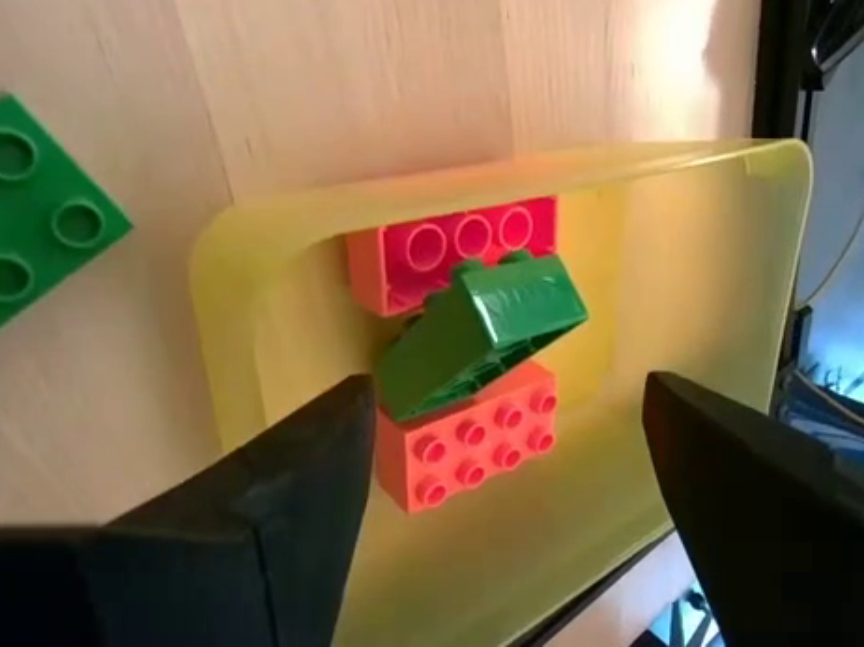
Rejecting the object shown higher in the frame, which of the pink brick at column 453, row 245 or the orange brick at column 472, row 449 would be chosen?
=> the orange brick
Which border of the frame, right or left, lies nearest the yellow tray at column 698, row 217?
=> right
